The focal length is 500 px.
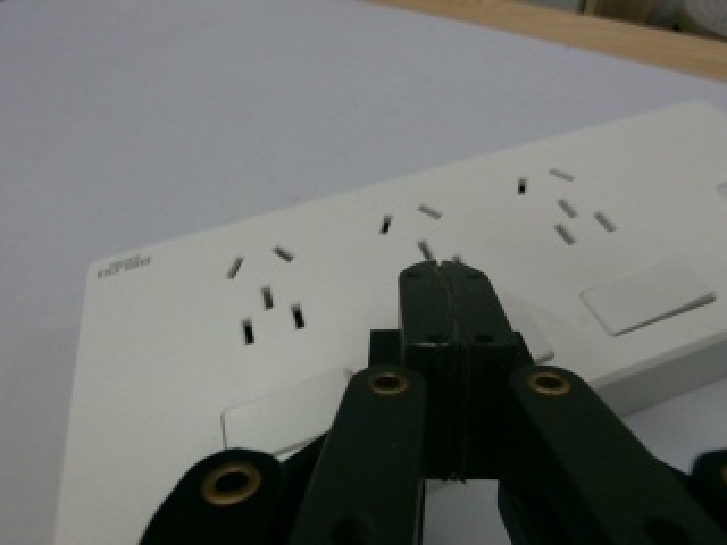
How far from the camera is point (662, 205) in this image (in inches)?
5.26

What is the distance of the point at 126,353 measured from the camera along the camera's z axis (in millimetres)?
124

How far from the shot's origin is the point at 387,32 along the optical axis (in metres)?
0.291

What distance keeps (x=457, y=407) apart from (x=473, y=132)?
0.161 meters

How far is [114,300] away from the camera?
0.447ft

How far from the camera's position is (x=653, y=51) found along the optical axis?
11.07 inches

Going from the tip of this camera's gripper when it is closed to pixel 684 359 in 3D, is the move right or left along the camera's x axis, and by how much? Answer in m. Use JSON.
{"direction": "right", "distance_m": 0.057}

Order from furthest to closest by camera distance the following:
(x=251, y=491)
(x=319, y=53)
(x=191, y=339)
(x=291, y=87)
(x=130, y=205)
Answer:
(x=319, y=53)
(x=291, y=87)
(x=130, y=205)
(x=191, y=339)
(x=251, y=491)

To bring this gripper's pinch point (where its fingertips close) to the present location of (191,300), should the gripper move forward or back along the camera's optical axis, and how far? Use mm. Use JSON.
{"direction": "forward", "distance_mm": 21}

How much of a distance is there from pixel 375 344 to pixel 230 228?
3.08 inches

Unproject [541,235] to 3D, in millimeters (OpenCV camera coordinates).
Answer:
(49, -10, 132)

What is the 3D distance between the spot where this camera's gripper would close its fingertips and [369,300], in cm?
2.0

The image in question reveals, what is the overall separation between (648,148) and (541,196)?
1.70 inches

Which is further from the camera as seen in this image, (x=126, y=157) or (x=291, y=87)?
(x=291, y=87)

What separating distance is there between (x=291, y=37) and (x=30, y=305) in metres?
0.212

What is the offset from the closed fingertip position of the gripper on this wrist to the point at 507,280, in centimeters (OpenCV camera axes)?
(2.0, -0.4, 1.1)

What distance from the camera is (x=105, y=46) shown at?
1.062 ft

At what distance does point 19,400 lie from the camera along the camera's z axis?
0.147 metres

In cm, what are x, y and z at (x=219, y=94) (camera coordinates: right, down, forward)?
(-7.5, -9.3, 26.3)

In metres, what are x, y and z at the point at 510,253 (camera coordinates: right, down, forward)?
(0.039, -0.005, 0.129)

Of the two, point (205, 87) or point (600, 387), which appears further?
point (205, 87)

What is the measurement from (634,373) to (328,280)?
0.250 feet

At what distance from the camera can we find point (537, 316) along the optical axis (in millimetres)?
114

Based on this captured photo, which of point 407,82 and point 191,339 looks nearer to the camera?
point 191,339

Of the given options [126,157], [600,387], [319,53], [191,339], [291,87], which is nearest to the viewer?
[600,387]

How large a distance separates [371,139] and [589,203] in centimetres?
10.7

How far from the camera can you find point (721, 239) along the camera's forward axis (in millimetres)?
123
